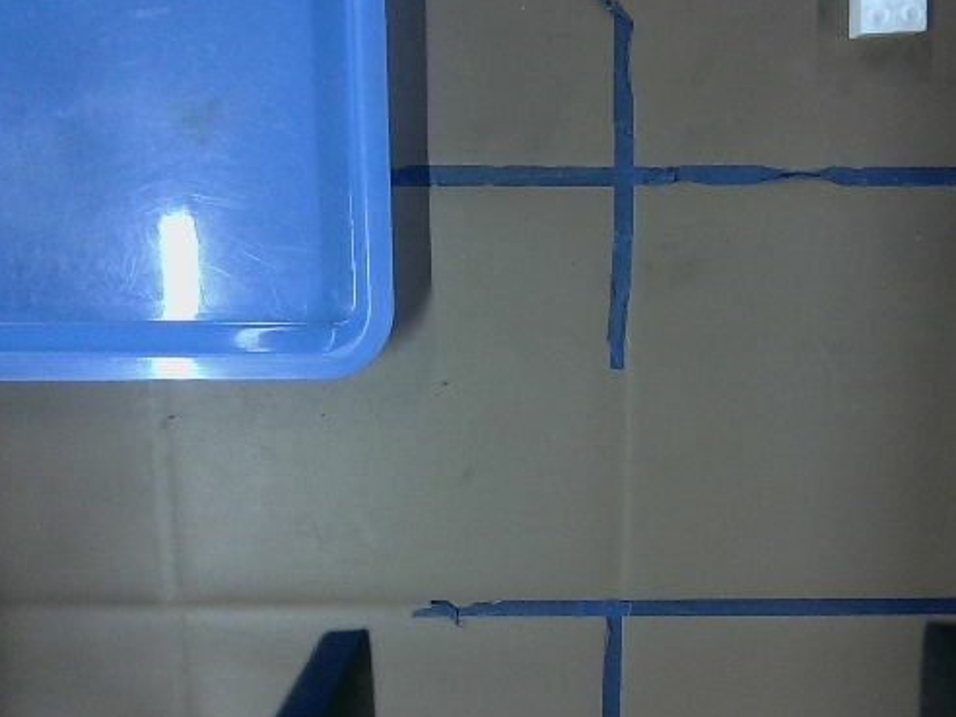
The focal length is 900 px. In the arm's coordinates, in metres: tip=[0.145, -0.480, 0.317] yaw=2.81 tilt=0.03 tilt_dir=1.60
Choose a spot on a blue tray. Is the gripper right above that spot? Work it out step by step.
Blue tray: pixel (171, 154)
Spot straight below the gripper: (594, 358)
Gap right in the image ≈ -0.214 m
Gap up in the image ≈ 0.111 m
Image right, in the arm's axes = (cos(yaw), sin(yaw)) = (cos(2.81), sin(2.81)) = (-0.946, 0.326)
Image up, in the arm's axes = (-sin(yaw), cos(yaw)) = (-0.326, -0.946)
Move = gap right × image right + gap up × image up = -0.214 × (-0.946, 0.326) + 0.111 × (-0.326, -0.946) = (0.166, -0.175) m
Goal = tip + move = (0.145, -0.480) + (0.166, -0.175) = (0.311, -0.655) m
Distance to move = √(0.166² + (-0.175)²) = 0.241 m
Lined up (within 0.02 m)? 0.241 ≥ 0.02, so no
